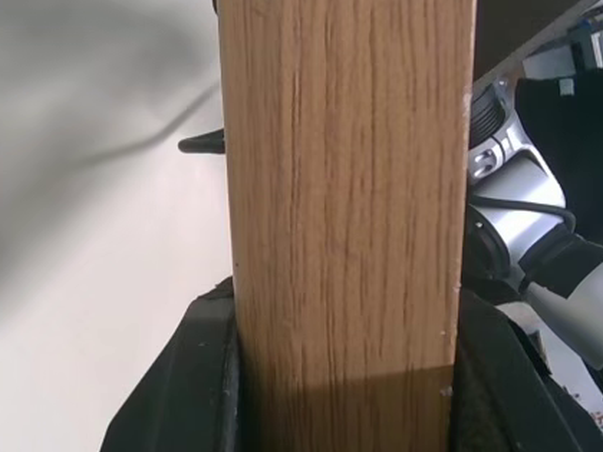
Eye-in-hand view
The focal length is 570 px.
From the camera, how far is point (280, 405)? Roughly 7.2 centimetres from the viewpoint.
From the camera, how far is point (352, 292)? Roughly 6.9 centimetres from the viewpoint.
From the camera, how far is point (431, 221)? Roughly 6.8 centimetres from the viewpoint.
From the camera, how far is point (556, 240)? Roughly 35.2 centimetres from the viewpoint.
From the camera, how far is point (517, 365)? Roughly 6.8 centimetres from the viewpoint.
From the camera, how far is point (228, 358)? Roughly 6.9 centimetres from the viewpoint.
